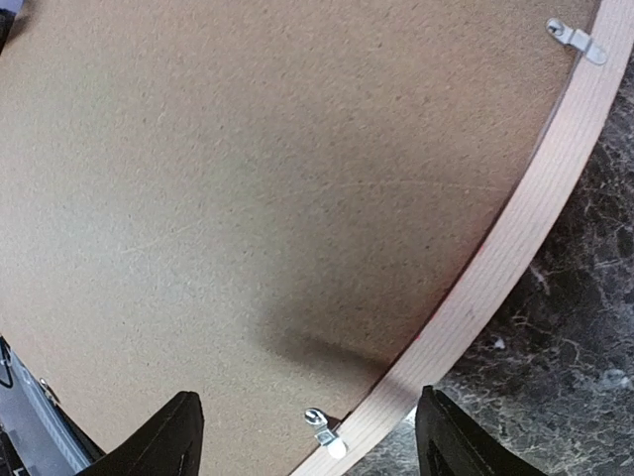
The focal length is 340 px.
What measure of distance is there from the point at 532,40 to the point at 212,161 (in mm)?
123

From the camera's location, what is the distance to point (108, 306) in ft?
0.497

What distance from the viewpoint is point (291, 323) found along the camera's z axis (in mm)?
119

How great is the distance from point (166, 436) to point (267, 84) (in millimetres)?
116

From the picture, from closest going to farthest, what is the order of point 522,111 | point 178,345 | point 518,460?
point 518,460, point 522,111, point 178,345

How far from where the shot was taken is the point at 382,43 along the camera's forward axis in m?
0.099

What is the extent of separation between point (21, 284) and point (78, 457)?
0.749 ft

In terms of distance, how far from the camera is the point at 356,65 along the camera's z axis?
103 mm

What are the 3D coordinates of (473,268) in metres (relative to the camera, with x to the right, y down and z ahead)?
(0.051, 0.009, 0.095)

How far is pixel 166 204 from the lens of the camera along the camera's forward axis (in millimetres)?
132

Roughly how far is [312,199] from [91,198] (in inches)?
4.65

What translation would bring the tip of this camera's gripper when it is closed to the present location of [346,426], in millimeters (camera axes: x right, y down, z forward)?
(14, 20, 22)

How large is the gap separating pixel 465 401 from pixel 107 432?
211 mm

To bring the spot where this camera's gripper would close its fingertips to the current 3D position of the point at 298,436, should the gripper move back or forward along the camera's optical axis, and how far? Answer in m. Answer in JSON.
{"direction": "forward", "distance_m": 0.030}

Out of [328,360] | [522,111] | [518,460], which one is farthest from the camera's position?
[328,360]

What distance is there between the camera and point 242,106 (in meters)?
0.117

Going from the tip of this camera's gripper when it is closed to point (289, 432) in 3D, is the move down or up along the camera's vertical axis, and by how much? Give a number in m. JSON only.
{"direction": "down", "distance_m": 0.028}

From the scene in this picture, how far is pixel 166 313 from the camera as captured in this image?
0.138 meters

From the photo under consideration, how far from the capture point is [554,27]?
0.078m

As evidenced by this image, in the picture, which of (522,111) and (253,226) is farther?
(253,226)

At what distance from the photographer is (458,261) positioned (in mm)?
99

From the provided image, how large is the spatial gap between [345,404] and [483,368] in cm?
5.5

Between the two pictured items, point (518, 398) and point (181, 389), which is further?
point (181, 389)

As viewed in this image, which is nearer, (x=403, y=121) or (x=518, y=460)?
(x=518, y=460)

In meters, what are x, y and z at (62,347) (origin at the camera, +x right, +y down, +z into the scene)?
(-0.160, 0.071, 0.174)

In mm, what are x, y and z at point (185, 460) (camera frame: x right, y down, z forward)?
(-36, 66, 81)

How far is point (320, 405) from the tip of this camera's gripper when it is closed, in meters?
0.028
